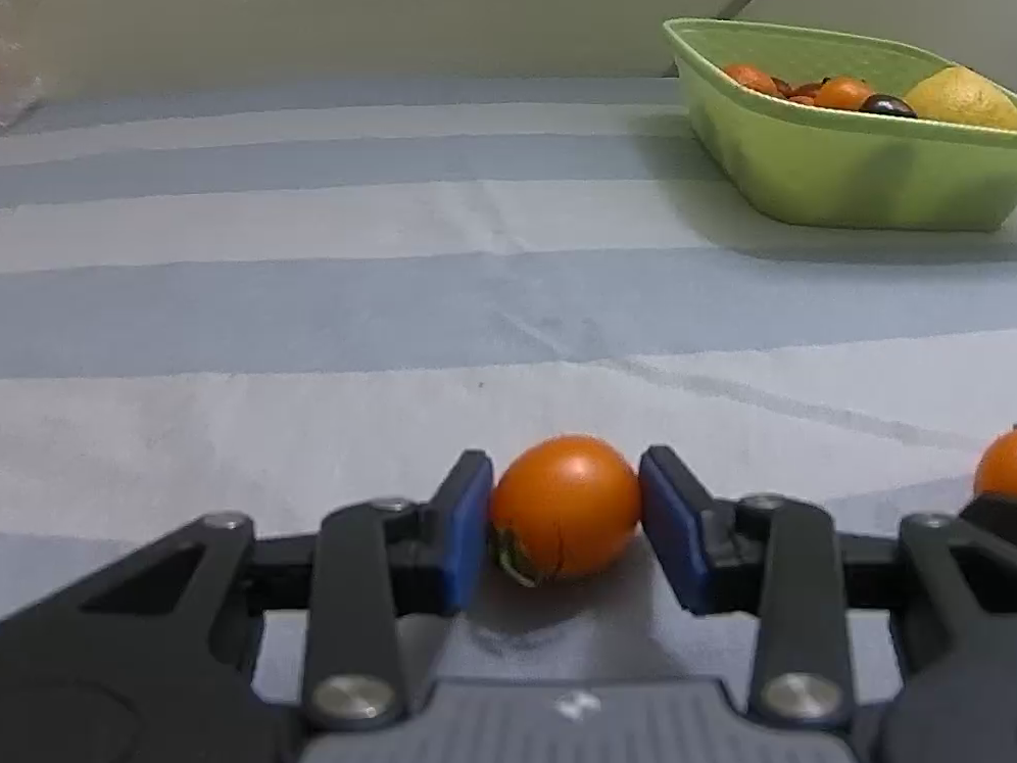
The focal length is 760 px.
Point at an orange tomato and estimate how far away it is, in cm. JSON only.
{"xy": [567, 506], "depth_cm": 14.2}
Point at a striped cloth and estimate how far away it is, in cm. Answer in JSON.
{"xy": [253, 306], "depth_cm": 23.4}
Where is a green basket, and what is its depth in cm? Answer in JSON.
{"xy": [866, 174], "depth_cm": 28.8}
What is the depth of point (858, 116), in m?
0.26
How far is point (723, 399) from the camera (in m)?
0.21
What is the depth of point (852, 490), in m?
0.18
